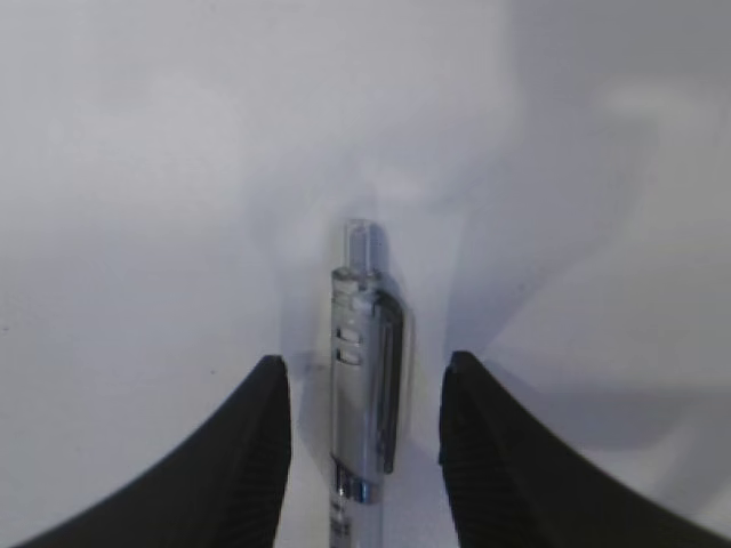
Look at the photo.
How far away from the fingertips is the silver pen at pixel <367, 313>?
0.5 inches.
